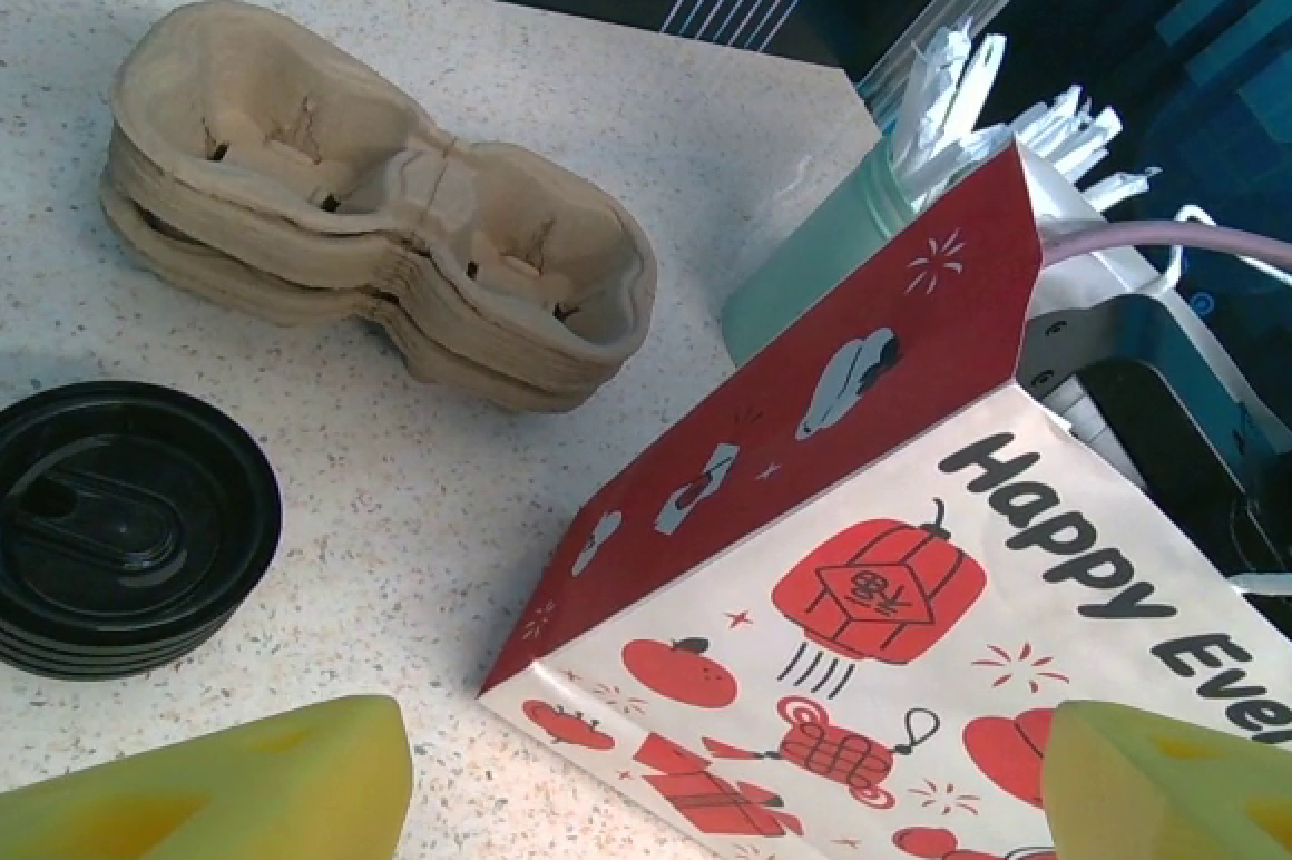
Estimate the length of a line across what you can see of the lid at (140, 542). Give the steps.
Real size ≈ 9.3 cm
Edge pixels: (140, 384), (140, 669)
Size in pixels = 669 − 384 = 285 px
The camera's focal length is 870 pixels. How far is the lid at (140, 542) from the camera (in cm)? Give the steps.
Depth = focal length × real size ÷ size in pixels = 870 × 9.3 ÷ 285 = 28.4 cm
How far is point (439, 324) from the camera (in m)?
0.348
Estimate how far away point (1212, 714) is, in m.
0.204
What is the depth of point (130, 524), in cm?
28.2
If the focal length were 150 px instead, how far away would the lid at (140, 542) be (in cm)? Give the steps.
Depth = focal length × real size ÷ size in pixels = 150 × 9.3 ÷ 285 = 4.9 cm
